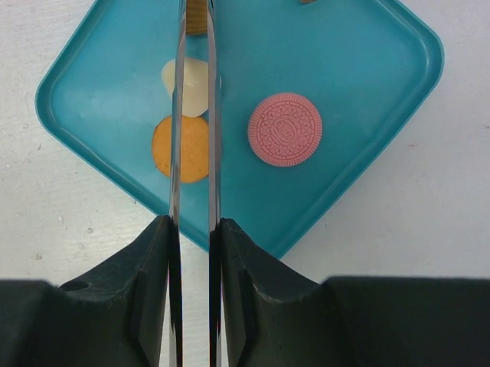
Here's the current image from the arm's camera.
To bring the orange round at pixel (194, 153) toward the pink round at pixel (285, 126), should the gripper drag it leftward in the image? Format: JSON
=> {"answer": "no"}
In photo terms, if a rope tied to the teal plate at pixel (347, 53) is pulled rightwards, does the teal plate at pixel (347, 53) move toward the centre or away from the centre? Format: JSON
=> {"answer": "away from the centre"}
If I nudge the orange round at pixel (194, 153) away from the pink round at pixel (285, 126), which way does it travel in the photo, right or left? Format: JSON
=> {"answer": "left"}
